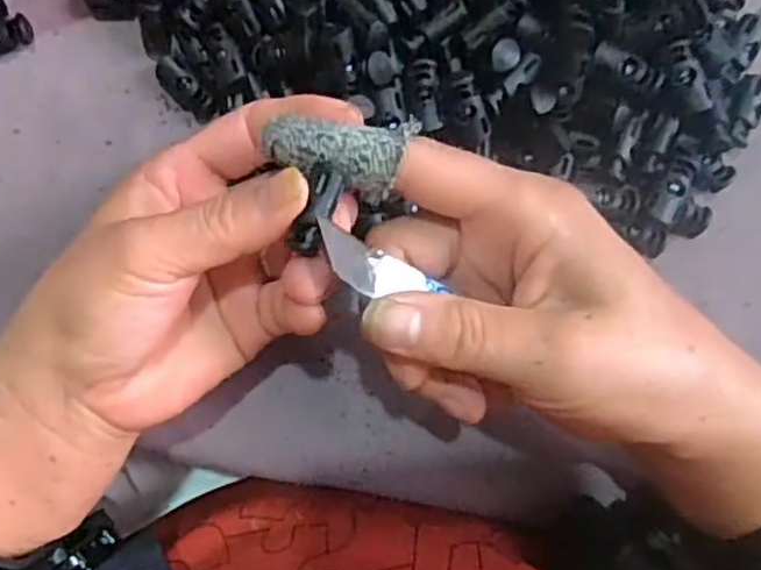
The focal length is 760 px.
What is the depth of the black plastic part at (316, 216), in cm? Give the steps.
Endpoints: (327, 167), (305, 255)
Physical size ≈ 2.7 cm
Apparent size = sqrt((327 - 305)^2 + (255 - 167)^2) = 91 px
Distance = focal length * physical size / apparent size = 760 * 2.7 / 91 = 22.5 cm
